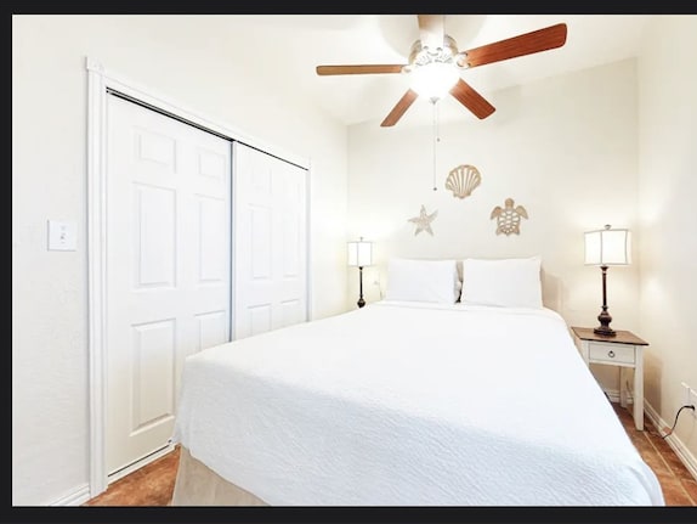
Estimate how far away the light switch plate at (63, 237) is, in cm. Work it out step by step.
Opposite edges: (62, 221), (62, 251)
Actual span ≈ 13.5 cm
Span in pixels = 251 − 221 = 30 px
Focal length ≈ 320 px
Depth = focal length × actual span / span in pixels = 320 × 13.5 / 30 = 144.0 cm
